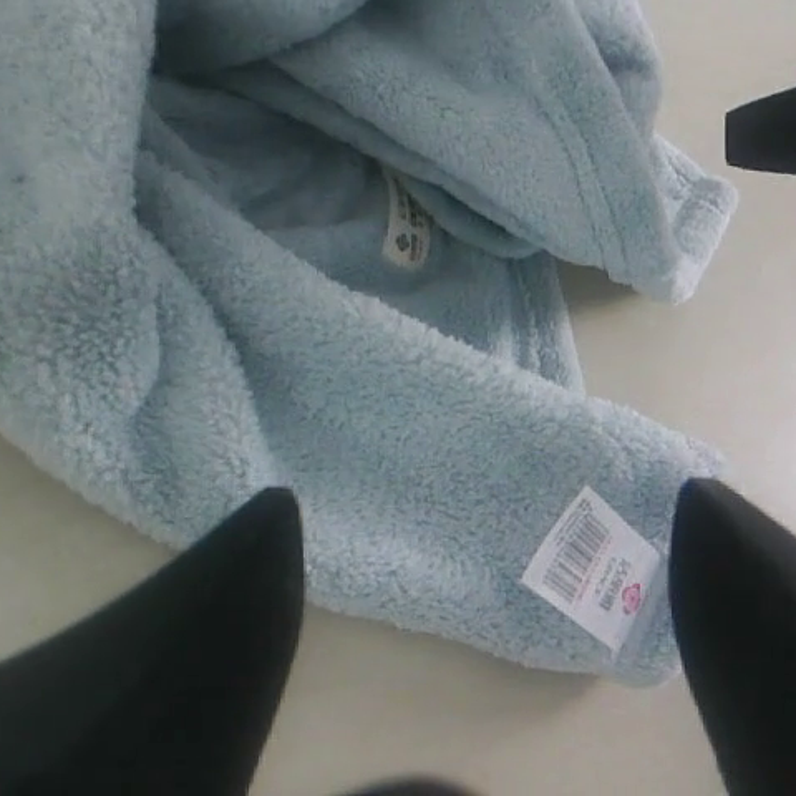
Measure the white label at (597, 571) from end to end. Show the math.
True span ~ 3.0 cm
Opposite edges: (566, 614), (631, 528)
Span in the image = sqrt((631 - 566)**2 + (614 - 528)**2) = 108 px
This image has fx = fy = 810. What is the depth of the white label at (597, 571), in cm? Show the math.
Distance from the camera = focal length * true span / span in the image = 810 * 3.0 / 108 = 22.5 cm
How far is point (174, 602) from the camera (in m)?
0.08
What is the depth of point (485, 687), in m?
0.23
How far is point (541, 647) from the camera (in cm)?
22.4
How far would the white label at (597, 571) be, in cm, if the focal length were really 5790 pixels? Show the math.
Distance from the camera = focal length * true span / span in the image = 5790 * 3.0 / 108 = 160.8 cm
